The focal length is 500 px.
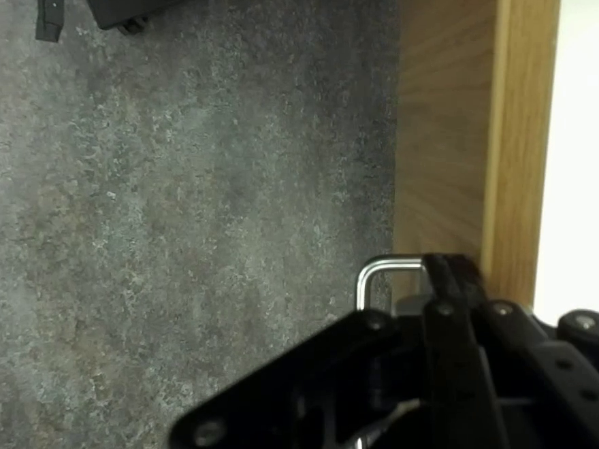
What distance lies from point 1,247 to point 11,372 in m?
0.263

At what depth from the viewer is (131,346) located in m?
1.079

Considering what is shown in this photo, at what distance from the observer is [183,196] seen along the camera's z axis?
3.350 feet

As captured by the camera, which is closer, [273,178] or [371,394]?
[371,394]

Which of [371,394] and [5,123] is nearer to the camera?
[371,394]

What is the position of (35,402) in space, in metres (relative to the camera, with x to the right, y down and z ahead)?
(-0.545, 0.371, 1.104)

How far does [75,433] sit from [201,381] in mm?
289

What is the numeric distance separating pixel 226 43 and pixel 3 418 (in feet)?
2.944

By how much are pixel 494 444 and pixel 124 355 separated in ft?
3.639

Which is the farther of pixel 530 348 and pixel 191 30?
pixel 191 30

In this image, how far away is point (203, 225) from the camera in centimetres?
103.0

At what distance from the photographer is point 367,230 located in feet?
3.344

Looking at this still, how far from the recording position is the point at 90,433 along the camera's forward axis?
3.661ft

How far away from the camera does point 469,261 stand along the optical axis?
0.156m

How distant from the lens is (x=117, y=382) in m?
1.093

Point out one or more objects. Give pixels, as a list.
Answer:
- handle (389, 263)

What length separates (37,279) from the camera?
1.056 meters

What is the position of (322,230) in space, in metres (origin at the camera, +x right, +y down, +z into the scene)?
(0.048, 0.013, 1.023)
